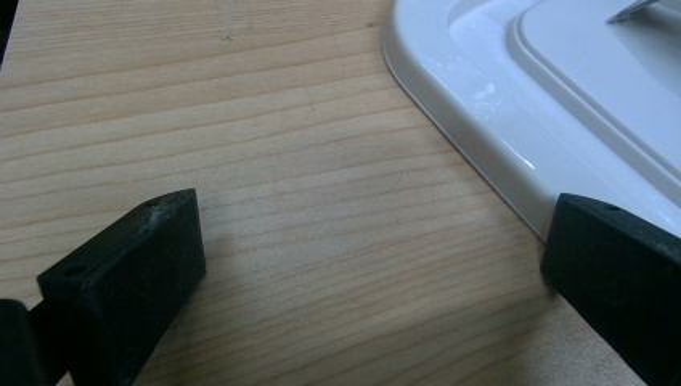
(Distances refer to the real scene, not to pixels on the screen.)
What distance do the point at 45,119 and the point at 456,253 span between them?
141 millimetres

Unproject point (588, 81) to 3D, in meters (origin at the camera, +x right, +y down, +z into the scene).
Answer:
(0.080, -0.036, 0.111)

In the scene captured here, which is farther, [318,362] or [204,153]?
[204,153]

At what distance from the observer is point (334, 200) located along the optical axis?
105 mm

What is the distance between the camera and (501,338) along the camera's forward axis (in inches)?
3.51

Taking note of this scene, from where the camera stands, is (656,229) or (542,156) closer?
(656,229)

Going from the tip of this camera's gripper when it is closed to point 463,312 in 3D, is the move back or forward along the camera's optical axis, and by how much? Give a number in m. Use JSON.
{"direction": "back", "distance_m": 0.022}

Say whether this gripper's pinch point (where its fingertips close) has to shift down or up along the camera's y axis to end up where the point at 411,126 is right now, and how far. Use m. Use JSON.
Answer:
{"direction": "up", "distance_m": 0.030}

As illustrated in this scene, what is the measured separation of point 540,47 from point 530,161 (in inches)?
1.86

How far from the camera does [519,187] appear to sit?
99 mm

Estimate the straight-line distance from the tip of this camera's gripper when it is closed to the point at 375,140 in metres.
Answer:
0.025

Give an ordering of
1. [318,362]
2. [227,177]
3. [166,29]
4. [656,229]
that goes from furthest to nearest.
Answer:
[166,29]
[227,177]
[318,362]
[656,229]

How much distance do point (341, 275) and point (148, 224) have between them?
5.0cm

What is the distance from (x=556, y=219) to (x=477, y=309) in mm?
31

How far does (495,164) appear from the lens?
10.3 cm

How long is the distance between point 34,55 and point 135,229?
0.113 metres

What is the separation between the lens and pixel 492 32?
126 millimetres

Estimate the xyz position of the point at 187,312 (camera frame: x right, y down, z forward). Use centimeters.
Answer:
(-4.1, 3.2, 9.2)

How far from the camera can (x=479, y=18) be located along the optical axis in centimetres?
12.8

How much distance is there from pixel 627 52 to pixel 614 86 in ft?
0.058

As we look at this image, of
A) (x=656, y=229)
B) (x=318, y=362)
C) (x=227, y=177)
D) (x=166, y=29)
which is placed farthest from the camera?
(x=166, y=29)

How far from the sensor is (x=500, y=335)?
9.0cm

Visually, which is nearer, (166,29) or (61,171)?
(61,171)

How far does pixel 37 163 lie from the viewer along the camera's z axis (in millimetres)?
111

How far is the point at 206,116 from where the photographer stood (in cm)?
11.8

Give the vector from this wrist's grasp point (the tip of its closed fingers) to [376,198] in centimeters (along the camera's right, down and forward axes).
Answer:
(0.1, -0.6, -0.8)

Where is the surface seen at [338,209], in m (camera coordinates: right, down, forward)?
(-0.001, 0.005, 0.104)
